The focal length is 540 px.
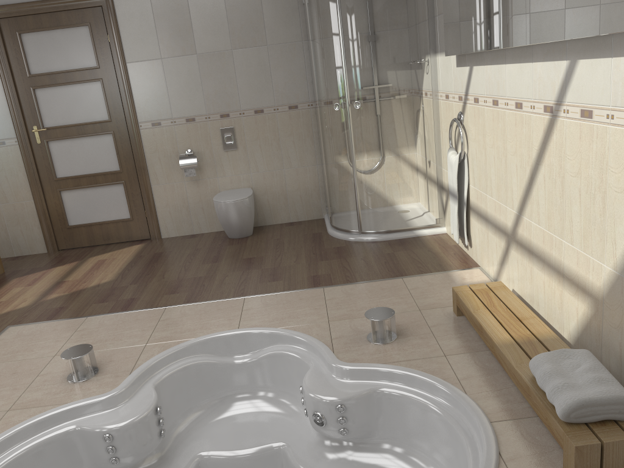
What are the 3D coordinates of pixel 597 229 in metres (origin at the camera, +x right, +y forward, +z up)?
(1.05, 1.99, 0.02)

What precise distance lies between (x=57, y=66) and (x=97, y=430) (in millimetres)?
3465

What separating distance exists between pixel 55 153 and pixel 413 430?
4.01 metres

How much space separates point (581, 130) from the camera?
6.61 ft

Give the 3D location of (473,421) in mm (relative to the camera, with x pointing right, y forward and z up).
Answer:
(597, 2002, -694)

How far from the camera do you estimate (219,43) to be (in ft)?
15.0

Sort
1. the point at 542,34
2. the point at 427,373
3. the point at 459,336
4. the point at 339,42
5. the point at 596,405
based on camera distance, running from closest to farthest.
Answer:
1. the point at 596,405
2. the point at 542,34
3. the point at 427,373
4. the point at 459,336
5. the point at 339,42

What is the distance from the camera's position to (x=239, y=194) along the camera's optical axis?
4.65m

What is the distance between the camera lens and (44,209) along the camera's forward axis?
491 cm

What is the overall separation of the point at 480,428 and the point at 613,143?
1.09 meters

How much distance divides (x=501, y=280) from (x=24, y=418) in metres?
2.51

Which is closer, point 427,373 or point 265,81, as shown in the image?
point 427,373

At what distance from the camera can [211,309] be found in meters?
3.28

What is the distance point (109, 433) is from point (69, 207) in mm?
3164

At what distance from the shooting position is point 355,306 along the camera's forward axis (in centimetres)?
308

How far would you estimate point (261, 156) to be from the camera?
486 cm

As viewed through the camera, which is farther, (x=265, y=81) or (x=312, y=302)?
(x=265, y=81)

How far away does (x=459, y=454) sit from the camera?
2.06m

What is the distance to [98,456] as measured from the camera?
93.2 inches

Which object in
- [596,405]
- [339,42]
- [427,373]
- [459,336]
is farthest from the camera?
[339,42]

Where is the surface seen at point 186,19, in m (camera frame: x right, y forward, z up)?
(-1.05, 4.52, 1.79)

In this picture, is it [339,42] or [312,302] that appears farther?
[339,42]

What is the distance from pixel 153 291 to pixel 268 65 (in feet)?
7.18
